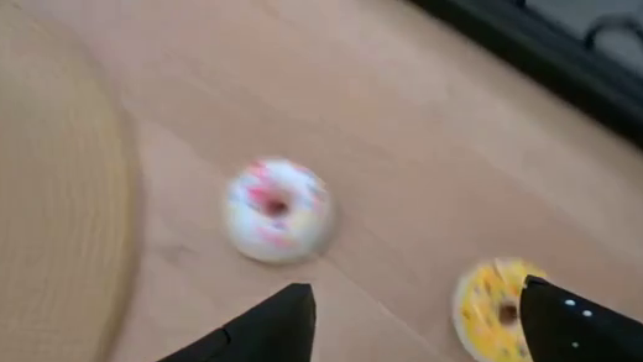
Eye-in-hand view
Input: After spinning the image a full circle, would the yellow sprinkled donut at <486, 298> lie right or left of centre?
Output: Right.
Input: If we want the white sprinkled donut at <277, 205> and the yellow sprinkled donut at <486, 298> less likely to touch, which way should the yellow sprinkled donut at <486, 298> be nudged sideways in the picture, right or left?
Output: Right.
